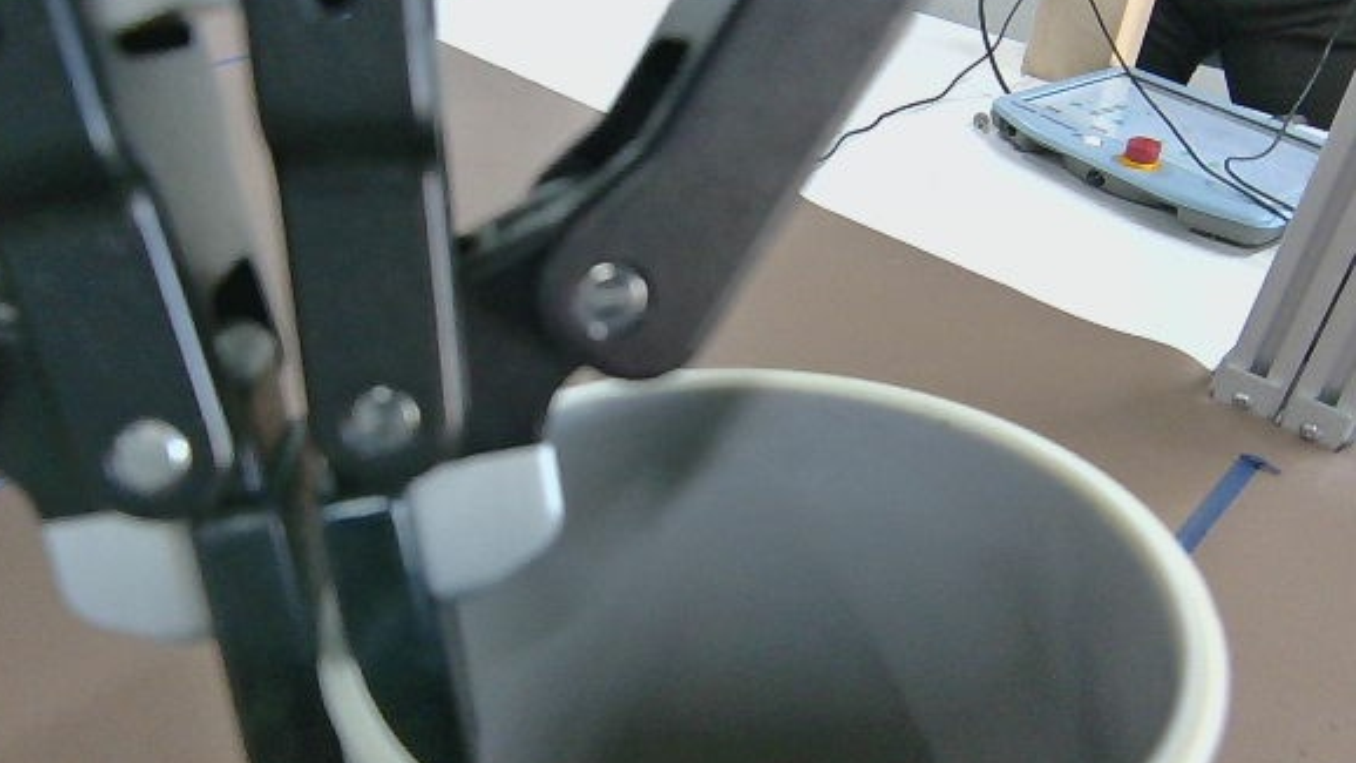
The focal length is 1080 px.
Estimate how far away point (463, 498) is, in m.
0.097
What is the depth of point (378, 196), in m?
0.084
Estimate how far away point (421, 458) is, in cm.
9.4
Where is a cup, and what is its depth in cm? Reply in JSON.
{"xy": [843, 644], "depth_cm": 14.7}
